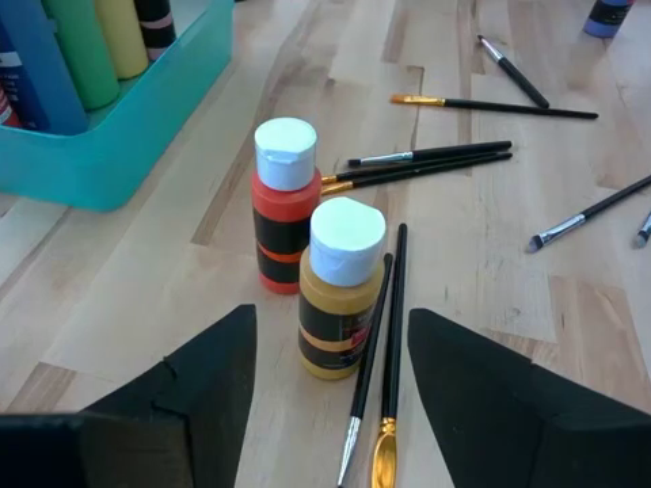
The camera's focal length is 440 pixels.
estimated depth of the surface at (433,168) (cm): 32.8
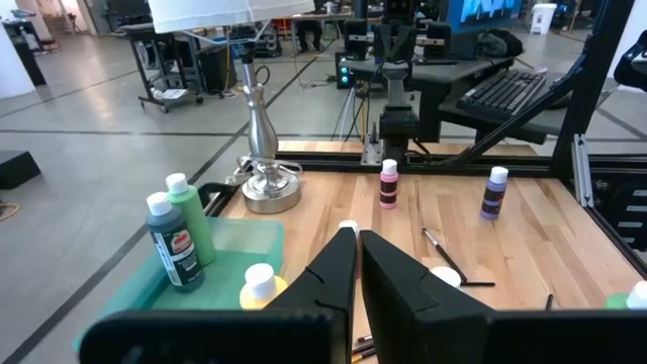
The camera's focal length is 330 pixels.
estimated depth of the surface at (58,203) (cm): 212.2
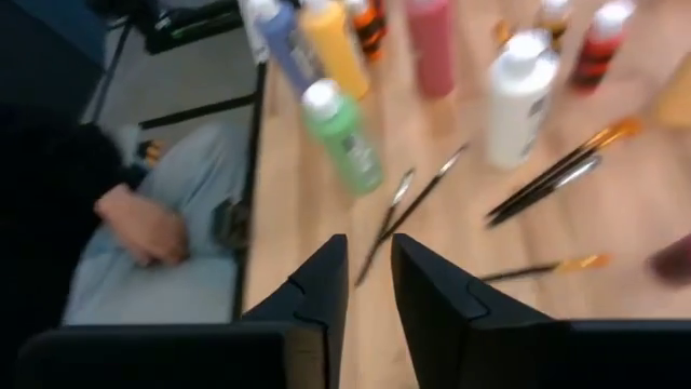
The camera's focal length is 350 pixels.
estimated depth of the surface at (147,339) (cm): 3.3
